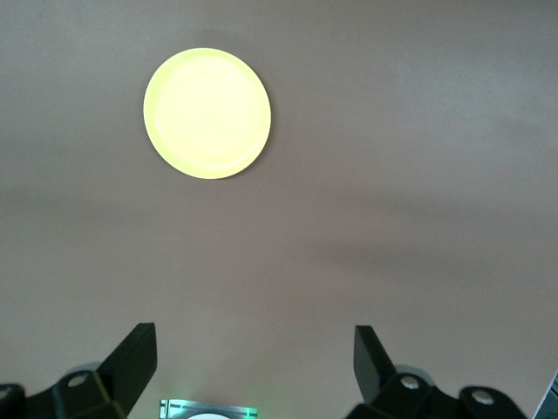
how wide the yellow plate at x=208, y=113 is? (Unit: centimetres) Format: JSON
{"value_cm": 18.8}
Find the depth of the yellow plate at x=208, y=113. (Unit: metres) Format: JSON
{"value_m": 0.507}
